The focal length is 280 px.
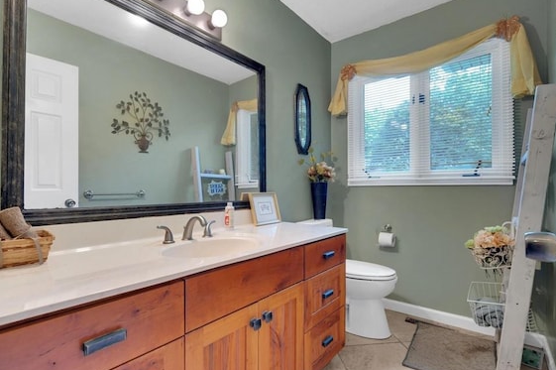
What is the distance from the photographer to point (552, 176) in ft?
5.38

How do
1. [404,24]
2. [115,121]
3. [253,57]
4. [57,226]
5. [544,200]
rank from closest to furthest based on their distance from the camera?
[57,226]
[115,121]
[544,200]
[253,57]
[404,24]

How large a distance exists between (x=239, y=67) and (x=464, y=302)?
235 centimetres

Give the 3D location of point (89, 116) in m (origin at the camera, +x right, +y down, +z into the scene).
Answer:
(-0.77, -0.28, 1.14)

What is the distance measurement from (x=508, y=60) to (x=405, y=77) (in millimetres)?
671

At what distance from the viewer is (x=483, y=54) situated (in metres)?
2.11

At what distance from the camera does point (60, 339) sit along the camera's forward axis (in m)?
0.59

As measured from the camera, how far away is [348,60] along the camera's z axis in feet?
8.92

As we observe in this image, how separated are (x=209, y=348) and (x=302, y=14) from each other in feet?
8.13

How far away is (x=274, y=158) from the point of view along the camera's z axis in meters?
2.12

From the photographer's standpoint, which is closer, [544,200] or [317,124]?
[544,200]

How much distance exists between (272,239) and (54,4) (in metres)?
1.28

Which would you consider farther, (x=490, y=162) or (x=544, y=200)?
(x=490, y=162)

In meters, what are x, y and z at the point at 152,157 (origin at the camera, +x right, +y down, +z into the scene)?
(-0.61, -0.13, 1.35)

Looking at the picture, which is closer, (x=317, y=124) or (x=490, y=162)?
(x=490, y=162)

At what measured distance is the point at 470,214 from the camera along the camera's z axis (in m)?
2.14

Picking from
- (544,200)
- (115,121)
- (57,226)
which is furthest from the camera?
(544,200)

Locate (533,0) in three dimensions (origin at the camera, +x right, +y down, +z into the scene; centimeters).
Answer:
(168, -121, 194)

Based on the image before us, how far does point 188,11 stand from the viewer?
4.89 ft

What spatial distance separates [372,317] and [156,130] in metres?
1.88

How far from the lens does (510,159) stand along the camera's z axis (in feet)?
6.55

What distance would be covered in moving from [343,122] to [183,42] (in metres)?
1.67

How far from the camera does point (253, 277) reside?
42.3 inches
